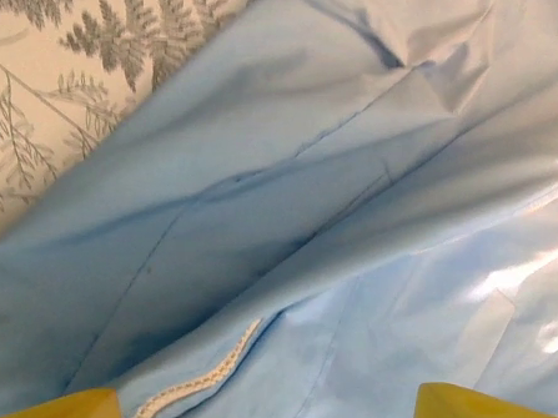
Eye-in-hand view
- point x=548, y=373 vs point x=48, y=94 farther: point x=548, y=373
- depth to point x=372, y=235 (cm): 23.7
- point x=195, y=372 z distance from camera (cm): 18.4
